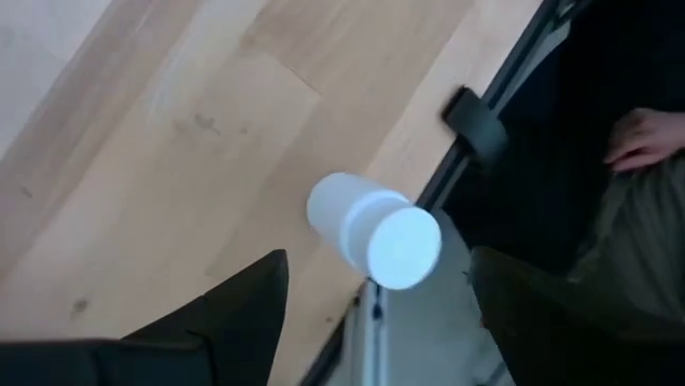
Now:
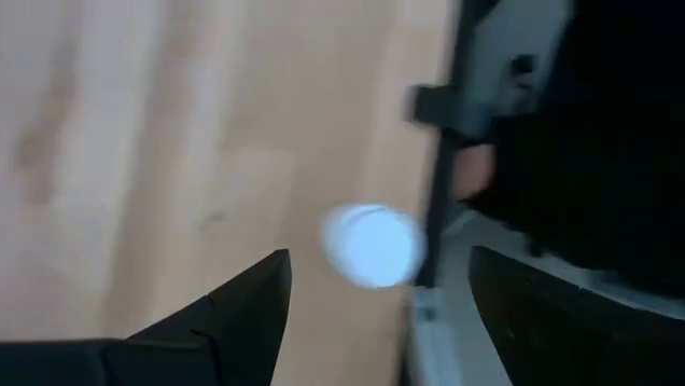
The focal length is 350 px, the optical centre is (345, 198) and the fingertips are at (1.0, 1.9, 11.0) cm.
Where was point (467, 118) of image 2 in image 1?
[485, 138]
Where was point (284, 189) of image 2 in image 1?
[296, 130]
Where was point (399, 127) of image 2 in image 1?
[429, 116]
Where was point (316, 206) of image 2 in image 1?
[320, 163]
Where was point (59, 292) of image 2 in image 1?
out of view
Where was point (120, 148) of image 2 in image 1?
out of view
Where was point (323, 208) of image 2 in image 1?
[327, 170]
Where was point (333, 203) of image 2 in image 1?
[338, 167]
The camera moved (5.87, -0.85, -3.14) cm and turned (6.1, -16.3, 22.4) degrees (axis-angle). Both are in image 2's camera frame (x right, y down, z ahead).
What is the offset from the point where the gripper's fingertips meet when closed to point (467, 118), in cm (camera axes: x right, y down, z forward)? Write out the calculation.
In image 1: (485, 138)
Lens distortion: small
Without the rotation = (485, 138) rotated by (-6.1, 16.3, -22.4) degrees = (578, 92)
Shift in x = 578 - 467 = 111 px
Pixels from centre = 578 - 345 = 233 px
Depth = (focal length × move right - pixels from centre × move ahead) / shift = (350 × 5.87 - 233 × (-3.14)) / 111 = (2054.5 - (-731.62)) / 111 = 2786.12 / 111 = 25.1 cm
Right of the camera = (x - centre x) × depth / focal length = (467 - 345) × 25.1 / 350 = 8.7 cm
Down from the camera = (y - centre y) × depth / focal length = (118 - 198) × 25.1 / 350 = -5.7 cm
Offset = (right, down, depth) - fingertips = (8.7, -5.7, 25.1) - (1.0, 1.9, 11.0) = (7.7, -7.6, 14.1) cm
Between the fingers? no
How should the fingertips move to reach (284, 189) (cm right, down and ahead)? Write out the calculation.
In image 1: (296, 130)
Lens distortion: small
Without the rotation = (296, 130) rotated by (-6.1, 16.3, -22.4) degrees = (379, 172)
Shift in x = 379 - 284 = 95 px
Pixels from centre = 379 - 345 = 34 px
Depth = (focal length × move right - pixels from centre × move ahead) / shift = (350 × 5.87 - 34 × (-3.14)) / 95 = (2054.5 - (-106.76)) / 95 = 2161.26 / 95 = 22.8 cm
Right of the camera = (x - centre x) × depth / focal length = (284 - 345) × 22.8 / 350 = -4.0 cm
Down from the camera = (y - centre y) × depth / focal length = (189 - 198) × 22.8 / 350 = -0.6 cm
Offset = (right, down, depth) - fingertips = (-4.0, -0.6, 22.8) - (1.0, 1.9, 11.0) = (-5.0, -2.5, 11.8) cm
Between the fingers? no
